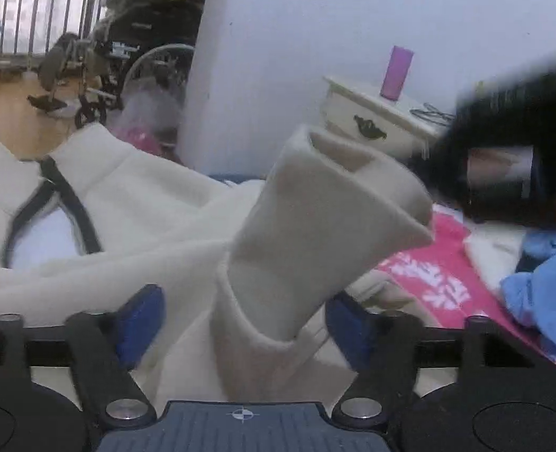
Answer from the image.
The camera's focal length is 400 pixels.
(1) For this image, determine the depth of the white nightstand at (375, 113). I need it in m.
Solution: Roughly 1.017 metres from the viewpoint.
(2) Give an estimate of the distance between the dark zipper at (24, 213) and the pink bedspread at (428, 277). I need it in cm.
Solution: Around 38.6 centimetres, point to point.
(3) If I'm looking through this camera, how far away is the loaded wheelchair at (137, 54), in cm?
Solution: About 140.8 centimetres.
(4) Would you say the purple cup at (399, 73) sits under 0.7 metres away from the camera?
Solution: no
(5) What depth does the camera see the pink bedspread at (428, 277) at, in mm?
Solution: 400 millimetres, roughly.
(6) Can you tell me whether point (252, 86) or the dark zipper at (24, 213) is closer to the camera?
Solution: The dark zipper at (24, 213) is the nearer one.
